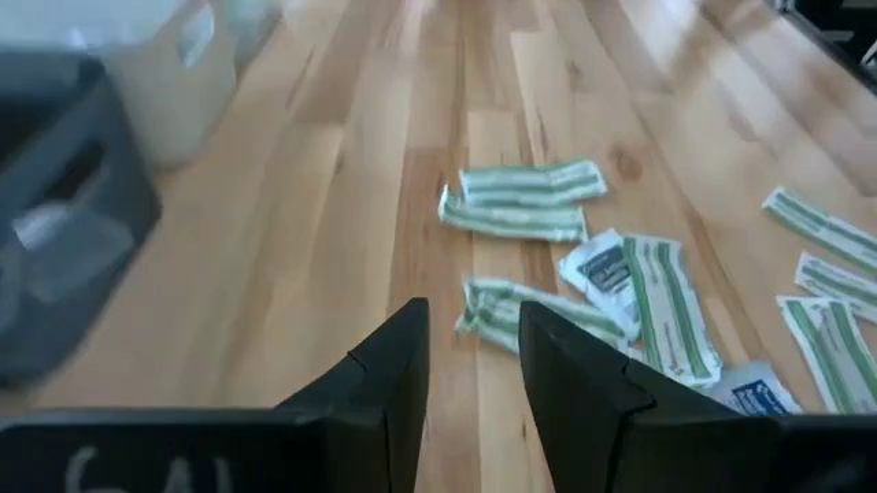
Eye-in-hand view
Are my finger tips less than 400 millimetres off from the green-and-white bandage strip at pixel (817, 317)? Yes.
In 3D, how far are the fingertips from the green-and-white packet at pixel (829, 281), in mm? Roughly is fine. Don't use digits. Two hundred fifty-two millimetres.
